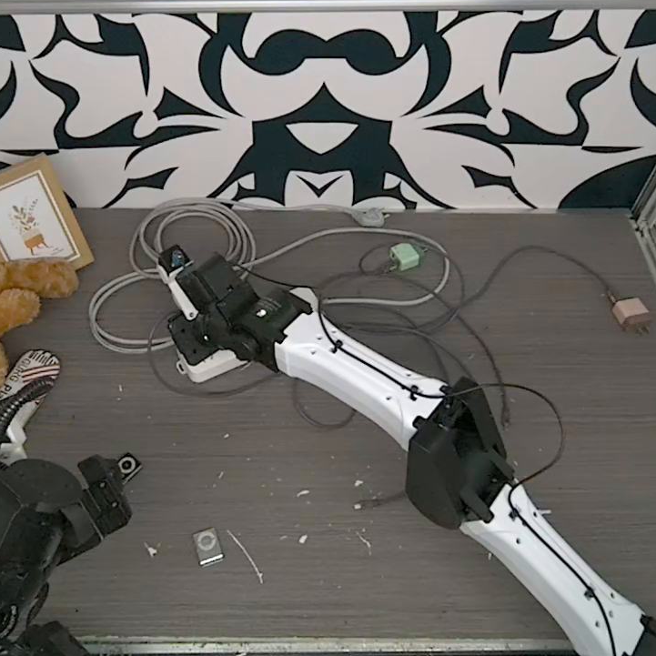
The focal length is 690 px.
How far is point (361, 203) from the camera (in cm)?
125.7
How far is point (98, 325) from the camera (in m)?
1.067
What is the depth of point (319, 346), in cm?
70.8
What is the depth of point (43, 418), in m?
0.979
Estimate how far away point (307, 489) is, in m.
0.912
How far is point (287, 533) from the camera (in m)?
0.877
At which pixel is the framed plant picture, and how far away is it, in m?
(21, 215), 1.067 m
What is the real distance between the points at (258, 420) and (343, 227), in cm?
39.0
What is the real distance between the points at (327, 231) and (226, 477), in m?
0.473
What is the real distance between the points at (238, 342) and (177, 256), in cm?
17.9
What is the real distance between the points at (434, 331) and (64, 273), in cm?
58.5
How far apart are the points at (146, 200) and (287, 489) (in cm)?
59.7
